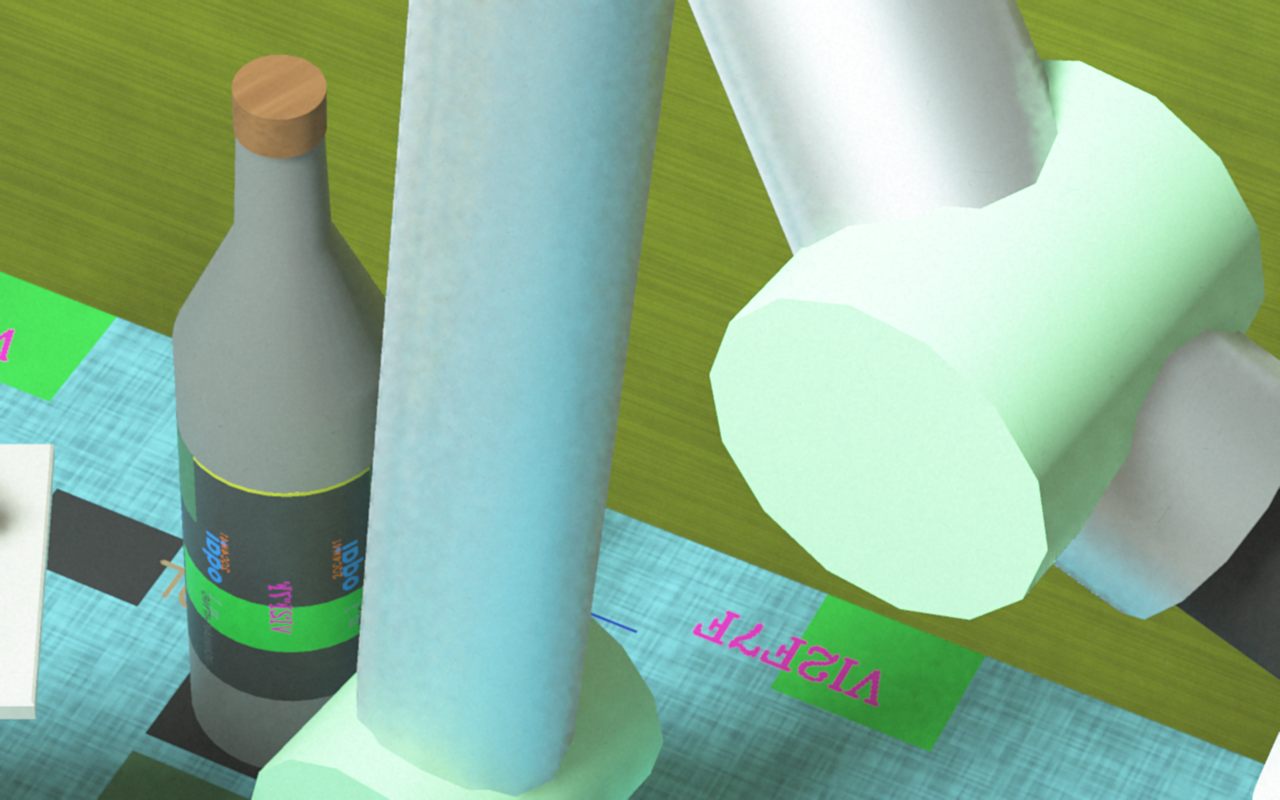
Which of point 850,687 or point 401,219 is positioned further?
point 850,687

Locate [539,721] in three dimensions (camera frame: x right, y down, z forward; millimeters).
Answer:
(-32, 102, 1492)

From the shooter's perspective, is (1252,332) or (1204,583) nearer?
(1204,583)

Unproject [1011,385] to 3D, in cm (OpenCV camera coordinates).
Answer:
(8.5, -0.3, 107.7)

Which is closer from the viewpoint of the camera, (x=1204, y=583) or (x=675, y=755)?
(x=1204, y=583)

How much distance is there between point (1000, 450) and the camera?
1081 mm

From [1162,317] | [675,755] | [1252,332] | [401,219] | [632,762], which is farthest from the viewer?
[1252,332]

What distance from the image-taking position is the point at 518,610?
1.439 meters

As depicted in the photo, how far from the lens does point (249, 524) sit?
159.3cm

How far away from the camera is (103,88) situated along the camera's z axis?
7.200ft

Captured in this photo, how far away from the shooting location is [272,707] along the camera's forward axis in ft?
5.456

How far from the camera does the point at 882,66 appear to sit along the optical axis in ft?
3.620

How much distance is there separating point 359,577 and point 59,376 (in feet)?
0.788

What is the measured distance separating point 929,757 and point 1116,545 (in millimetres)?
586

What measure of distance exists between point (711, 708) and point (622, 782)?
0.533ft

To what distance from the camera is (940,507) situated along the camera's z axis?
1107 millimetres

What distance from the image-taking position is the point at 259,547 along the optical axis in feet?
5.251

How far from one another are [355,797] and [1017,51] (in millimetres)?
475

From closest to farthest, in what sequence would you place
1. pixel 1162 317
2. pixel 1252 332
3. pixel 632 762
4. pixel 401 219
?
1. pixel 1162 317
2. pixel 401 219
3. pixel 632 762
4. pixel 1252 332

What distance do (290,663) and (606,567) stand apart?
6.38 inches

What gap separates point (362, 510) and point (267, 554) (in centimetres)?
3.6

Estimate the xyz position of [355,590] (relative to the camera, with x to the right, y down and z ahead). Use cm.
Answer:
(-9.8, 6.6, 162.8)

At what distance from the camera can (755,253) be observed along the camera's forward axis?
2.067 m
